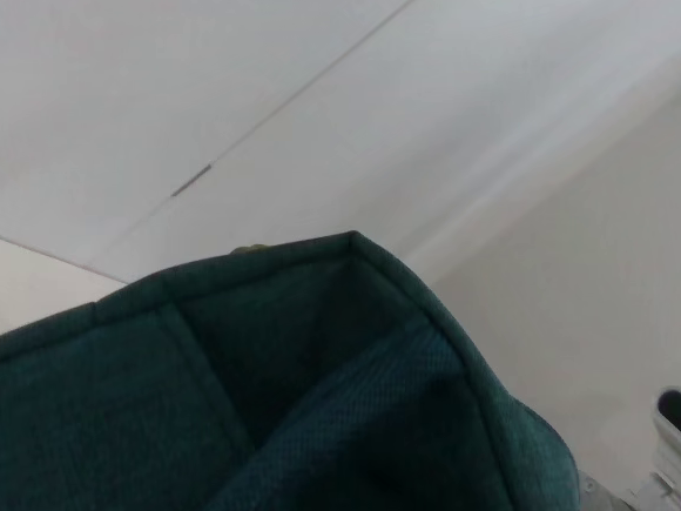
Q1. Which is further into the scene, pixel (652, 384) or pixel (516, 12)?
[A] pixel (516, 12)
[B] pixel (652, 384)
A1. [B] pixel (652, 384)

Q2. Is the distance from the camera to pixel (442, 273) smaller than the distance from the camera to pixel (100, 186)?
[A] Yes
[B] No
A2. [B] No

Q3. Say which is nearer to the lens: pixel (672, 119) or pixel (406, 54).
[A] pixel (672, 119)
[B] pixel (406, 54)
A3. [B] pixel (406, 54)

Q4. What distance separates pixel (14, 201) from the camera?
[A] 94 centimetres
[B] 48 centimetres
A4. [B] 48 centimetres

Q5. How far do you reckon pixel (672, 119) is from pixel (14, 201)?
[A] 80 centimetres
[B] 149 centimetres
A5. [B] 149 centimetres

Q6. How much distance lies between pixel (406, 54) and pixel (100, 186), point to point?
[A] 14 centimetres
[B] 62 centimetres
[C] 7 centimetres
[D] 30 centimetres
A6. [D] 30 centimetres

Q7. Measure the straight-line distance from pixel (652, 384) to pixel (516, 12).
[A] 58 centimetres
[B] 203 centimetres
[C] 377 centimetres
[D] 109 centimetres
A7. [D] 109 centimetres

